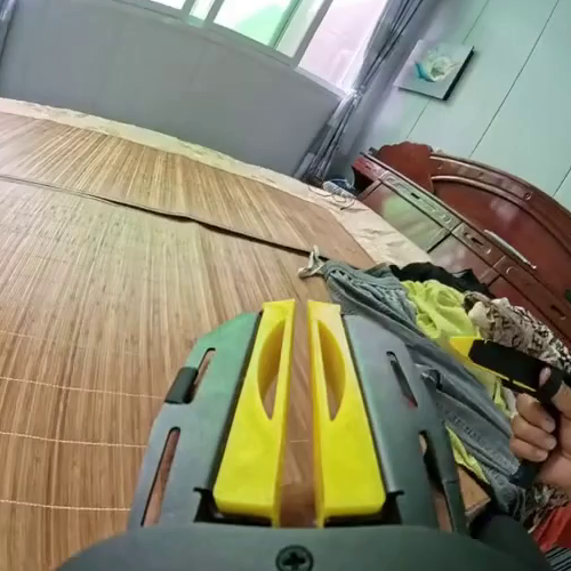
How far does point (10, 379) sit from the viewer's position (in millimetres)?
275

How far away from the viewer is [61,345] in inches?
13.81

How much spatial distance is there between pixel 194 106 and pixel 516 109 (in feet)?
6.774

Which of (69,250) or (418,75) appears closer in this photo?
(69,250)

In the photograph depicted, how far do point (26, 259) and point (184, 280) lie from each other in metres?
0.286

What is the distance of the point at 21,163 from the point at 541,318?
181.7 cm

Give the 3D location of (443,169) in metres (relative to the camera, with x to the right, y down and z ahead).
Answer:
(0.967, -0.731, 1.789)

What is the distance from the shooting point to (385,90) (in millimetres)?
2396

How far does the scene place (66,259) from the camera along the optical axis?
480 millimetres

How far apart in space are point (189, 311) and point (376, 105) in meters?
2.653

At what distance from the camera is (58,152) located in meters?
0.814

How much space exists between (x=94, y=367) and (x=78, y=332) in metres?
0.062

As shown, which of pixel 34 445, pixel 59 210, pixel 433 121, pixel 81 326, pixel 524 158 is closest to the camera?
pixel 34 445

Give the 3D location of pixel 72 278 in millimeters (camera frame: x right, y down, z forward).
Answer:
(-342, -17, 456)

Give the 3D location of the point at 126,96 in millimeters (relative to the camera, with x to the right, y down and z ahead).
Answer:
(-1059, -1271, 1810)

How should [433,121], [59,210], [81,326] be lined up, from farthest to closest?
[433,121]
[59,210]
[81,326]

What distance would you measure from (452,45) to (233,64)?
162.9 cm

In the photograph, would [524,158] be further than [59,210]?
Yes

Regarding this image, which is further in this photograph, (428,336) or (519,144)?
(519,144)

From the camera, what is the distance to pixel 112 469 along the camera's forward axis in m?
0.265

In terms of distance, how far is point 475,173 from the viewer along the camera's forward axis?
1.593 meters

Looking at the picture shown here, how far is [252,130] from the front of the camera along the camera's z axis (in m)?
2.271

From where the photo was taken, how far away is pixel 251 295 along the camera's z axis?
26.11 inches
